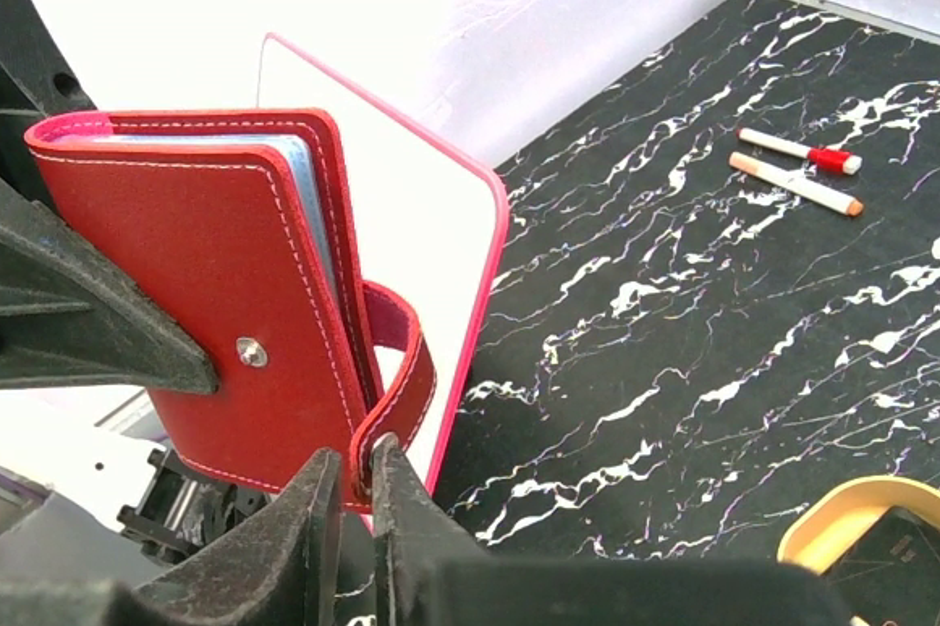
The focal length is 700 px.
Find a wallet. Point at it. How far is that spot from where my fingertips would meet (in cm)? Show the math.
Where the fingertips would meet: pixel (353, 462), depth ≈ 14.9 cm
Wallet: pixel (177, 201), depth ≈ 14.4 cm
Ahead = object depth − fingertip depth = 14.4 − 14.9 = -0.5 cm
Right of the fingertips ≈ -3.6 cm
Down from the fingertips ≈ -5.4 cm
Distance = √(ahead² + right² + down²) = √((-0.5)² + (-3.6)² + (-5.4)²) = 6.5 cm
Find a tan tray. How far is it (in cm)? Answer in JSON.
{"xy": [830, 526], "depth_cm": 41.8}
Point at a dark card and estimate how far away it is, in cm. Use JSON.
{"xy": [906, 575], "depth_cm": 38.7}
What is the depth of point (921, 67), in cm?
59.6
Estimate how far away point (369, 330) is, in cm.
16.7
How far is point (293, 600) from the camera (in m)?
0.09
